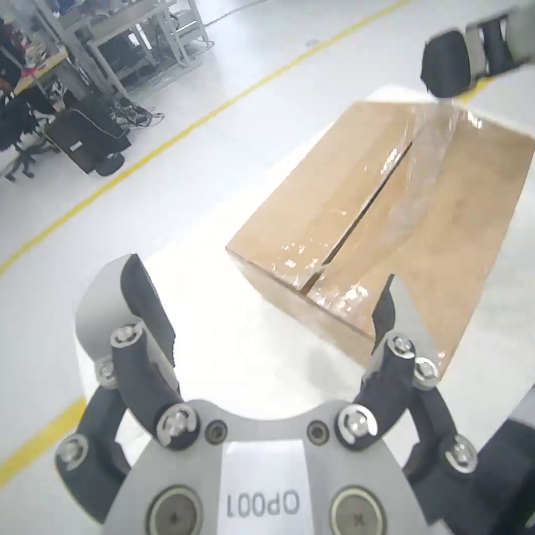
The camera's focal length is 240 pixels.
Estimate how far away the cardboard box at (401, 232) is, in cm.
24.2
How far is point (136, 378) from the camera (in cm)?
6.6
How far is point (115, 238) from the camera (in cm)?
151.3
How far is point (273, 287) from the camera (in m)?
0.275
